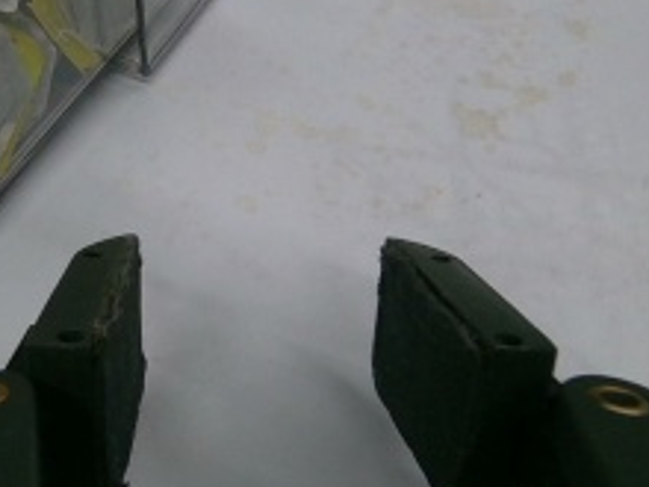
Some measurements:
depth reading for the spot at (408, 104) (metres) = 0.161
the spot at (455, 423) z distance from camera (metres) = 0.078
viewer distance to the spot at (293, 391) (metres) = 0.115
